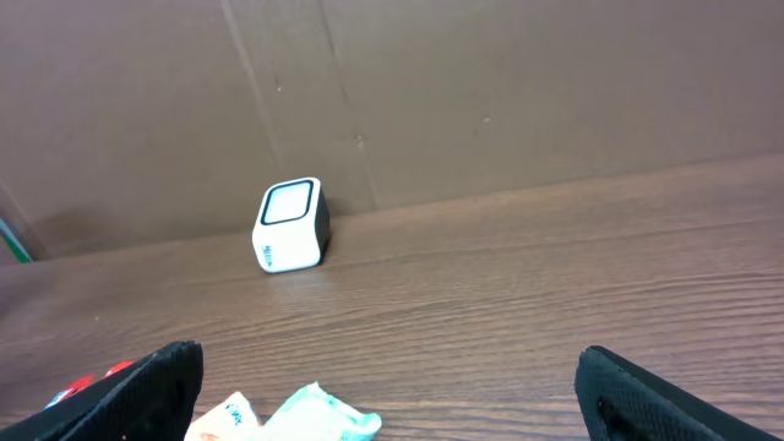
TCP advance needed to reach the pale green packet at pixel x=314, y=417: 12.5 cm
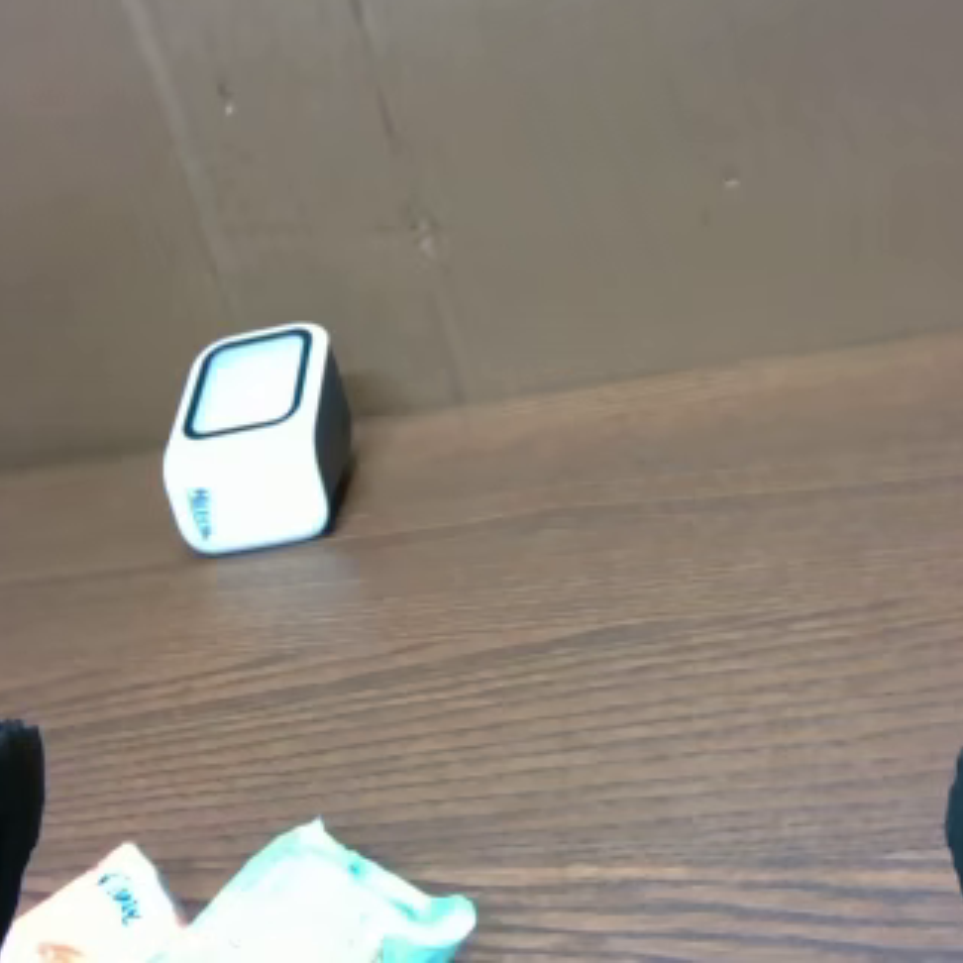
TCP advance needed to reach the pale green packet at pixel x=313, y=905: 12.5 cm
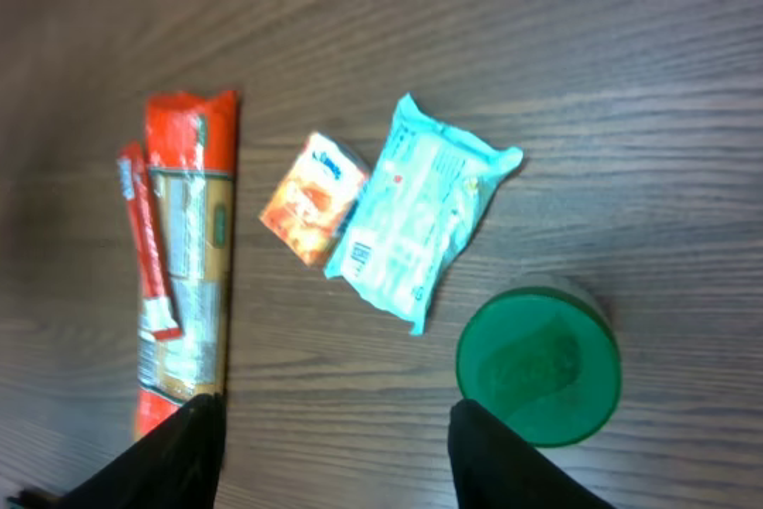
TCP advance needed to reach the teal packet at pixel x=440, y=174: 18.8 cm
